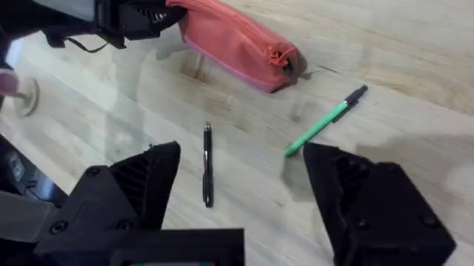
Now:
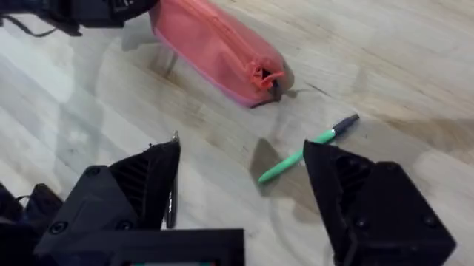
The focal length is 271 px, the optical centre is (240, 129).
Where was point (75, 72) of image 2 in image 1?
[118, 84]
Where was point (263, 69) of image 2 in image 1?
[278, 52]
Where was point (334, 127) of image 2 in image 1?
[346, 99]
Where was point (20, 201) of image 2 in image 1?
hidden
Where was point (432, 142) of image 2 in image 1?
[435, 100]
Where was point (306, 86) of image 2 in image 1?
[318, 68]
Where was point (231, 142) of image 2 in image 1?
[256, 125]
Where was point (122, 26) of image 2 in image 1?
[158, 36]
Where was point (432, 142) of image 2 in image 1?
[435, 101]
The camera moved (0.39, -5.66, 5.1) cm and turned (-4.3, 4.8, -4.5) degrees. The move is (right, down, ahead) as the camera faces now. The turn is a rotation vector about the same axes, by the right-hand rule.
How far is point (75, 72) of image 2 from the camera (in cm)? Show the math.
Same point in image 1: (118, 84)
Lens distortion: small
Without the rotation = (118, 84) rotated by (4.3, -4.8, 4.5) degrees = (92, 49)
Shift in y = 49 - 72 = -23 px
Pixels from centre = 49 - 129 = -80 px
Depth = (focal length * move down - pixels from centre * move ahead) / shift = (271 * (-5.66) - (-80) * 5.1) / (-23) = (-1533.86 - (-408)) / (-23) = -1125.86 / (-23) = 49.0 cm
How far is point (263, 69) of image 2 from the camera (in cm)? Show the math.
Same point in image 1: (278, 52)
Lens distortion: small
Without the rotation = (278, 52) rotated by (4.3, -4.8, 4.5) degrees = (263, 33)
Shift in y = 33 - 69 = -36 px
Pixels from centre = 33 - 129 = -96 px
Depth = (focal length * move down - pixels from centre * move ahead) / shift = (271 * (-5.66) - (-96) * 5.1) / (-36) = (-1533.86 - (-489.6)) / (-36) = -1044.26 / (-36) = 29.0 cm
